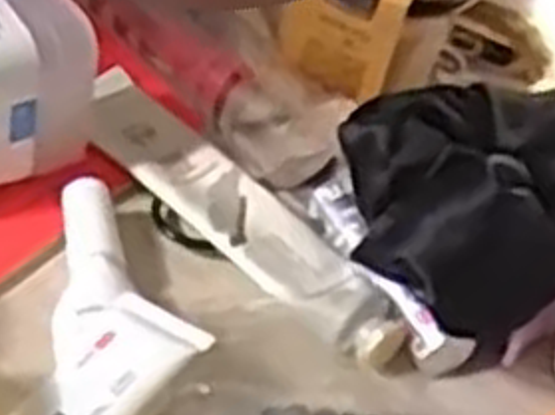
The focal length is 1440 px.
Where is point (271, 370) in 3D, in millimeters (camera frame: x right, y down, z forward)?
(-2, 49, 432)

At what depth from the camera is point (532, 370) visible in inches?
19.04

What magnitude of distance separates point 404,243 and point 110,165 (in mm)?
121

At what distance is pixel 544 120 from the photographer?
48.8 cm

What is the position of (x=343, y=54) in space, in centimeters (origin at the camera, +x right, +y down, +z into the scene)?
(2.4, -5.6, 53.3)

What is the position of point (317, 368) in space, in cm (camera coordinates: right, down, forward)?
(1.2, 4.9, 43.7)

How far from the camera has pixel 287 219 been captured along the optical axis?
0.502 metres

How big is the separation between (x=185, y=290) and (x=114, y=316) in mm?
46

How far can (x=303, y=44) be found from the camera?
1.771 ft

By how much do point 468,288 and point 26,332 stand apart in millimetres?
140

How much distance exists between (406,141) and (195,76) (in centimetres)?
10.1

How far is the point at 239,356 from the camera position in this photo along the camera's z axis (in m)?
0.430

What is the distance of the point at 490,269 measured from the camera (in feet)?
1.436

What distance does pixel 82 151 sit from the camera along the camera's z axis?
501 mm

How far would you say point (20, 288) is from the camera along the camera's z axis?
0.468 meters

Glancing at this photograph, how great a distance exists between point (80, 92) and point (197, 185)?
0.052m

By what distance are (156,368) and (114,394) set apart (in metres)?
0.016

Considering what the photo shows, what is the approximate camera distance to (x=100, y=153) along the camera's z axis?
19.63 inches
